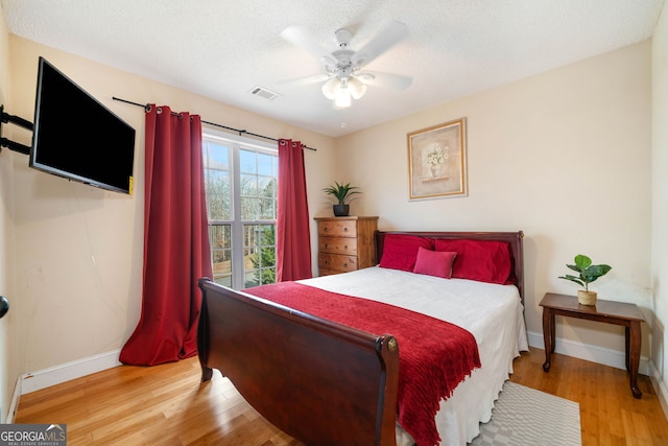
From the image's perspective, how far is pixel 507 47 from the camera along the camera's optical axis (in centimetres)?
212

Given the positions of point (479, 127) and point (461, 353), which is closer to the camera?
point (461, 353)

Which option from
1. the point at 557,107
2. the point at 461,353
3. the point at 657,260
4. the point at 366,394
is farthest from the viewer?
the point at 557,107

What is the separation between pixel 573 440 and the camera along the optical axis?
1.47m

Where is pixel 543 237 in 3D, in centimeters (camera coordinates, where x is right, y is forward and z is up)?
(194, 254, -14)

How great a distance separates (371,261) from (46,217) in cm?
310

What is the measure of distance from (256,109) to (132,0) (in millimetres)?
1604

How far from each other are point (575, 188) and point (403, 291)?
5.76 feet

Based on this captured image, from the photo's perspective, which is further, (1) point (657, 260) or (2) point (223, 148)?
(2) point (223, 148)

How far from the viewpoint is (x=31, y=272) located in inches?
77.9

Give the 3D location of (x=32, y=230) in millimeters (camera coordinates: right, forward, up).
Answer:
(-2173, 1981, -53)

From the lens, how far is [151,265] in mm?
2443

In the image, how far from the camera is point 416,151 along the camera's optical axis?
338 cm

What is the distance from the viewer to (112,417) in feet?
5.58

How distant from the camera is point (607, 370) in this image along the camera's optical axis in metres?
2.16

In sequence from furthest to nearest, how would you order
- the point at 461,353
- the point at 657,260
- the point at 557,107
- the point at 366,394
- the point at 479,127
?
the point at 479,127, the point at 557,107, the point at 657,260, the point at 461,353, the point at 366,394

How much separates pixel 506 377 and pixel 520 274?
37.6 inches

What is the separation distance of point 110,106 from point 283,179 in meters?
1.78

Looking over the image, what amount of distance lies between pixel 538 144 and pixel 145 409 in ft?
12.3

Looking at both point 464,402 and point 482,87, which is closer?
point 464,402

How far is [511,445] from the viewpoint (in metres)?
1.44

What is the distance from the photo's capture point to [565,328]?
2.42 meters

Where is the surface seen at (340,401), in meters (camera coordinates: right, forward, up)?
(0.03, 1.09, -0.71)
